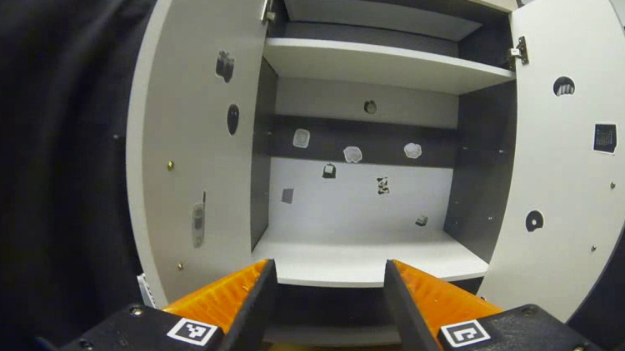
[INFO] distance to the point at (379, 130) minus distance to the point at (504, 162): 0.221 m
[INFO] distance from the point at (297, 305) to the point at (252, 250): 0.205 m
[INFO] depth at the point at (269, 67): 0.509 m
[INFO] distance from camera to the point at (297, 305): 0.565 m
[INFO] 3D dist the point at (379, 130) to the point at (375, 198): 0.195 m
